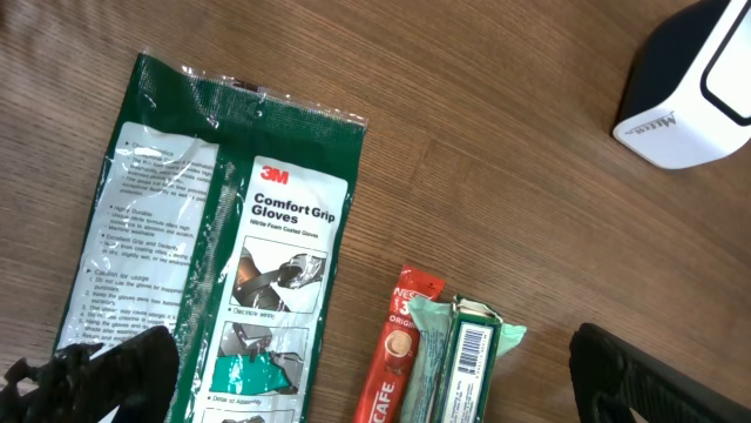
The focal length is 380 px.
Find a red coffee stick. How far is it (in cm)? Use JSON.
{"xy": [418, 283], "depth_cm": 25.5}
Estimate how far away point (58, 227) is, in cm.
19.7
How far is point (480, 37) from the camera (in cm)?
29.3
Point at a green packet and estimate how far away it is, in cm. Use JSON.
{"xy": [225, 189], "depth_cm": 21.2}
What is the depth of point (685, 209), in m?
0.365
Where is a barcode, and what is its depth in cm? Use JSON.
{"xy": [473, 335], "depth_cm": 20.1}
